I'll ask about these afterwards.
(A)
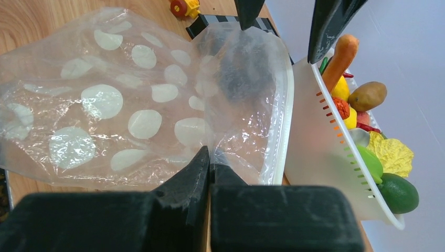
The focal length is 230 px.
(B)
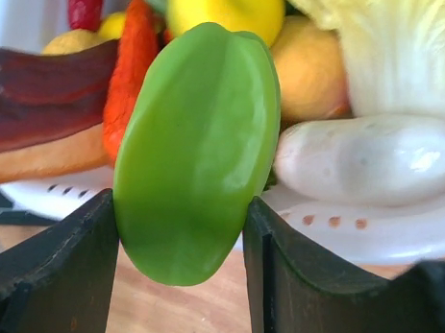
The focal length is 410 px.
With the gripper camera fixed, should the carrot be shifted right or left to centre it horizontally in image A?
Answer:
Left.
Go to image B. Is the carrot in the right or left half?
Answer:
Left.
